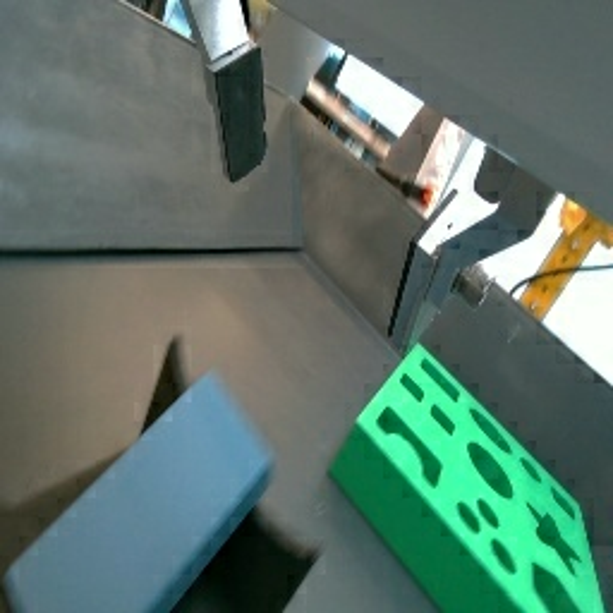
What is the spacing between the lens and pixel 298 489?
0.982 feet

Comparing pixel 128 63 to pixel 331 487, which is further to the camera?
pixel 128 63

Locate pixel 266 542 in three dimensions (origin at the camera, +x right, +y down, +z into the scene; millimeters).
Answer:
(-16, 89, 187)

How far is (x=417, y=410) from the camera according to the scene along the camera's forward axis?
0.378 metres

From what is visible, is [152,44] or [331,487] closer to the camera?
[331,487]

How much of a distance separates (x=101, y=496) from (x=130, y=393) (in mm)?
122

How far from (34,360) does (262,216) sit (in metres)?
0.363

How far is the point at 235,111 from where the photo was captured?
14.2cm

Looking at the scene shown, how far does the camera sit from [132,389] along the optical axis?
278 millimetres

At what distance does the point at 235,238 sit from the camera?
51.3cm

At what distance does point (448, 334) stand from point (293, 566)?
17.18 inches

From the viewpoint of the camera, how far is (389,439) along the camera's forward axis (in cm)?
31.6

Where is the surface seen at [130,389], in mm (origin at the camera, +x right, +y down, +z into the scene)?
(-126, 46, 277)

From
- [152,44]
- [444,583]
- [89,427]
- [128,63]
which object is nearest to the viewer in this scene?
[89,427]

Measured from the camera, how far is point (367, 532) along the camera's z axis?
0.308 m

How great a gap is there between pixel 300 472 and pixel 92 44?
14.59 inches

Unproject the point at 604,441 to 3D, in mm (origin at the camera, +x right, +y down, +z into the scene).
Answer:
(381, 127, 463)

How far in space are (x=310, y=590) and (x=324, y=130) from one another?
0.544 meters

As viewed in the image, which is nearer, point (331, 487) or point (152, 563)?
point (152, 563)

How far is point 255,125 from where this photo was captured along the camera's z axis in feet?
0.492

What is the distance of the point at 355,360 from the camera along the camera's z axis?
49.6 centimetres

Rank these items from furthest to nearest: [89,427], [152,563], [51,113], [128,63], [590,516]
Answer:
[590,516] → [128,63] → [51,113] → [89,427] → [152,563]

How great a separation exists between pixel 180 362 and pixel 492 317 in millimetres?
462
